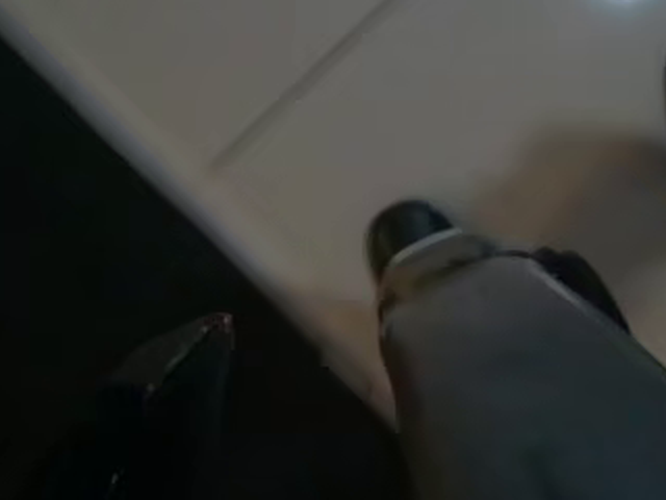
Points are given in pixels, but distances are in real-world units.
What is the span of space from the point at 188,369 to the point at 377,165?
0.536m

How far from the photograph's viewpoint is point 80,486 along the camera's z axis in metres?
0.077

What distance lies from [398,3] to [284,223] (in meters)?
0.182

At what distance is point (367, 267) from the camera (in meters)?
0.634

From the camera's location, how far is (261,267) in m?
0.635

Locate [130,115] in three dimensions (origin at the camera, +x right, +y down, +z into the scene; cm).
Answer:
(-14.4, -9.6, 61.9)

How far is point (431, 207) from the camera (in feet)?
2.060

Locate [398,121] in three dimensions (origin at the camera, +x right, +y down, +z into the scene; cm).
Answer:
(5.0, -9.5, 62.2)

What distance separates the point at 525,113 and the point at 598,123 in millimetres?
57

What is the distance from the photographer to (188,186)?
0.625 meters

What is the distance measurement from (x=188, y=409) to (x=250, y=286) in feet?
1.805

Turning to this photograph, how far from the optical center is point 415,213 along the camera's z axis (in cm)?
60.5

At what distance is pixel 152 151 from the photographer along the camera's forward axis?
622 mm

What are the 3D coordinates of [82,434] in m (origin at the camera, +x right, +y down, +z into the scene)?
(-0.025, 0.018, 0.085)

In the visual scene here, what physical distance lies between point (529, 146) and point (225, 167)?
8.94 inches

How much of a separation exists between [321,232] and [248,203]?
0.189ft

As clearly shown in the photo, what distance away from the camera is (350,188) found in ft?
2.060

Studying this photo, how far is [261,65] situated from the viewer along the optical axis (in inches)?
24.22
